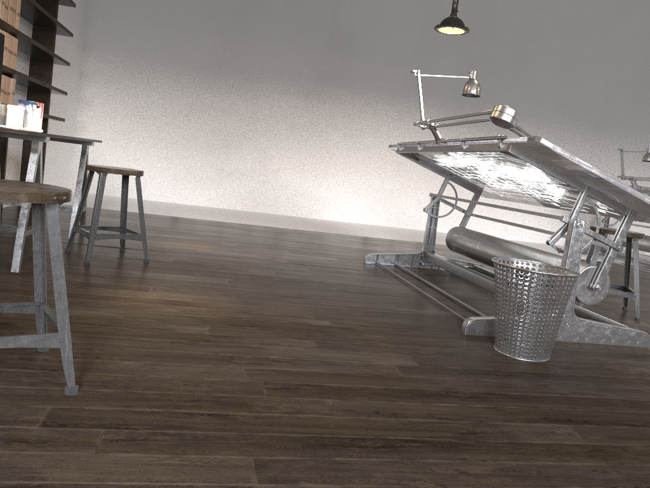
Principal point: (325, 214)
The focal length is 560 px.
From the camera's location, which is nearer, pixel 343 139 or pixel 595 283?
pixel 595 283

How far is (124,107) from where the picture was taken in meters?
6.91

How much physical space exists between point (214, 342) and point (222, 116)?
18.0ft

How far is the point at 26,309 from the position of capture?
167cm

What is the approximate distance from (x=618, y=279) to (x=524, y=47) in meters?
3.94

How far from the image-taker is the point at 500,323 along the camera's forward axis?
2323mm

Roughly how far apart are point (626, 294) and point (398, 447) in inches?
102

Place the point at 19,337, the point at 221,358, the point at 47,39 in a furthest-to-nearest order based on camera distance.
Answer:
the point at 47,39
the point at 221,358
the point at 19,337

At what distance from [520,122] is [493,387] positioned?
6698mm

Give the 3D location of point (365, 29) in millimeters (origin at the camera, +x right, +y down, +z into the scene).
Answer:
(538, -2431, 7393)

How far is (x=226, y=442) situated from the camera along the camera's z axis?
4.32 feet

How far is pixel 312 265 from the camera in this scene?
12.6 ft

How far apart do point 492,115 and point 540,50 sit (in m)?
6.23

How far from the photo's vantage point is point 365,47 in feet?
24.3

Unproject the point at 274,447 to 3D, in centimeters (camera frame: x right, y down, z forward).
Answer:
(-12, 55, 132)

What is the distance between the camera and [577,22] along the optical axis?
7.97 m

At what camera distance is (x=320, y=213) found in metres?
7.53

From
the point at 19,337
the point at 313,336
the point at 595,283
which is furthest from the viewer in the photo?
the point at 595,283

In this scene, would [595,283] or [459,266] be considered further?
[459,266]

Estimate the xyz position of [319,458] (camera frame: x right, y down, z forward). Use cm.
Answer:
(-1, 56, 130)

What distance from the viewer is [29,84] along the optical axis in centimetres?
463

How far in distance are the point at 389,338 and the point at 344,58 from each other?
5.65 metres
